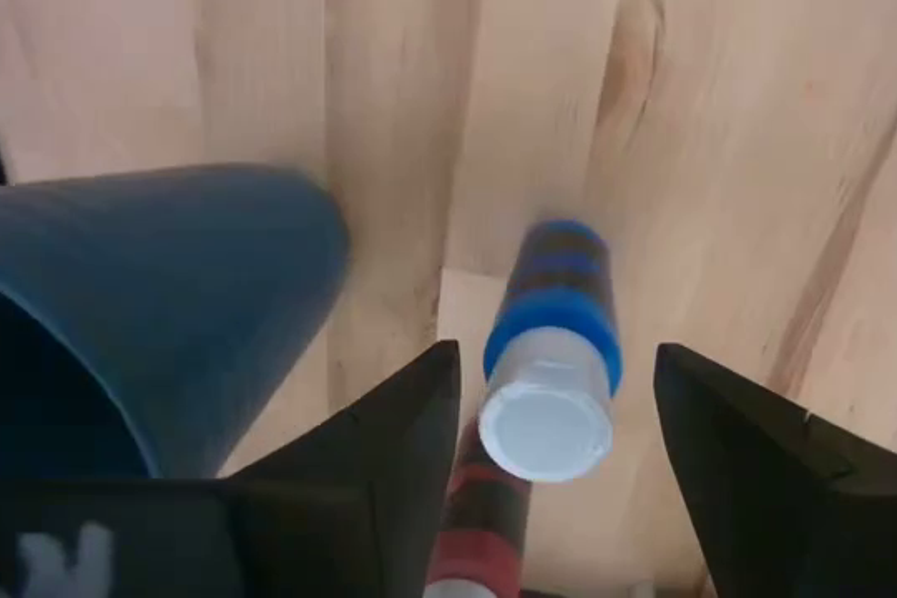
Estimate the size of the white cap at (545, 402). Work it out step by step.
True size ≈ 3.1 cm
Edge pixels: (545, 328), (545, 480)
Size in pixels = 480 - 328 = 152 px
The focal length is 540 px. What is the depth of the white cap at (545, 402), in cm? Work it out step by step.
Depth = focal length · true size / size in pixels = 540 · 3.1 / 152 = 11.0 cm
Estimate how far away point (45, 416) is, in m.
0.13
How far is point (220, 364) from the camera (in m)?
0.11
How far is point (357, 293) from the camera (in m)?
0.21
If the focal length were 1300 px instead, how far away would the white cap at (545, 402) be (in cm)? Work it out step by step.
Depth = focal length · true size / size in pixels = 1300 · 3.1 / 152 = 26.5 cm
